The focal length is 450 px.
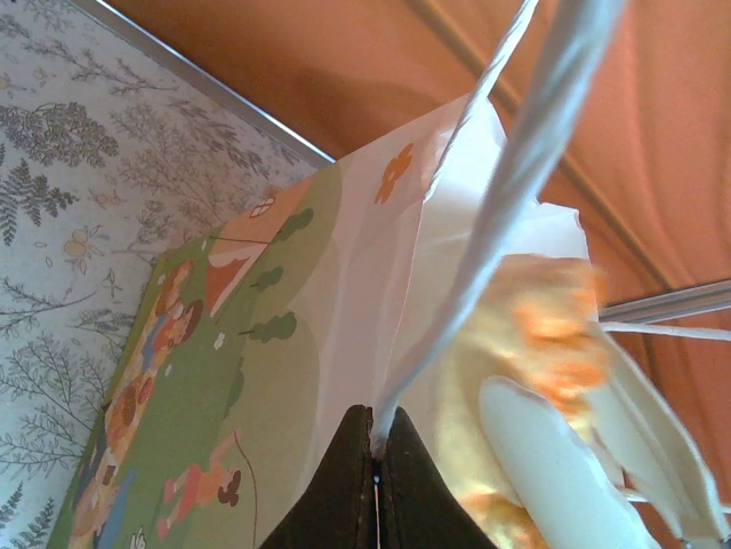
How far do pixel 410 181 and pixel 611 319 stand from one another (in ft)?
2.70

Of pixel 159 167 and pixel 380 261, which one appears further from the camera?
pixel 159 167

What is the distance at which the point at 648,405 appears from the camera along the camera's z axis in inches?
6.34

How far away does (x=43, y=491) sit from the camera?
9.92 inches

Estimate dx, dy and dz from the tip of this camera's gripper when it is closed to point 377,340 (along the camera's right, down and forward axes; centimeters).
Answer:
(0.2, -1.4, 3.3)

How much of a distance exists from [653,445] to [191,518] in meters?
0.17

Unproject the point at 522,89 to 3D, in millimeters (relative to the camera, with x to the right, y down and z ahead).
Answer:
(158, -185, 448)

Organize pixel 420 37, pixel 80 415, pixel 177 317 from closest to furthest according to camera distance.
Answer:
pixel 177 317 < pixel 80 415 < pixel 420 37

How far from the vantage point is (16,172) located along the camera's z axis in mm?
288

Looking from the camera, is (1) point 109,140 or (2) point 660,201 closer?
(1) point 109,140

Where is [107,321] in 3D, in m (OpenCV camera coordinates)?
(-0.176, 0.033, 0.301)

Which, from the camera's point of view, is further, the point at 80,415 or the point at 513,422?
the point at 80,415

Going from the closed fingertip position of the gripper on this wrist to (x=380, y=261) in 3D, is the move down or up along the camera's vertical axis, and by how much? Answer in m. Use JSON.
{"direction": "up", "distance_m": 0.037}

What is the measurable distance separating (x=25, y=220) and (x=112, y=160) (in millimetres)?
77

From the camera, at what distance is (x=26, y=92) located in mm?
306

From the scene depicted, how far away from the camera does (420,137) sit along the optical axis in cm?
16.3

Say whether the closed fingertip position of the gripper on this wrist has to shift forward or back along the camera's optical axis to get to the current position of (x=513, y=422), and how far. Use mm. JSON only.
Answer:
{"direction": "forward", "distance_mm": 42}

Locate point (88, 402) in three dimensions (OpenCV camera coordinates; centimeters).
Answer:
(-17.6, 8.1, 27.9)

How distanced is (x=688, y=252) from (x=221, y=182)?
2.212 feet

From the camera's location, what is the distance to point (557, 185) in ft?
1.87

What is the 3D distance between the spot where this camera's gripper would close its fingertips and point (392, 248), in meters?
0.06

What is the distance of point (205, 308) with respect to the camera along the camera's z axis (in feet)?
0.75

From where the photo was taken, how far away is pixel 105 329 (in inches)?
11.74

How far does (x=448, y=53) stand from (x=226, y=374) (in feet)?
1.21

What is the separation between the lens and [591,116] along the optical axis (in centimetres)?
47.2

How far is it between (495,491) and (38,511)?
0.26m

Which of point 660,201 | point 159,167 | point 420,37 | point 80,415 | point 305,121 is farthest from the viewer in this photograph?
point 660,201
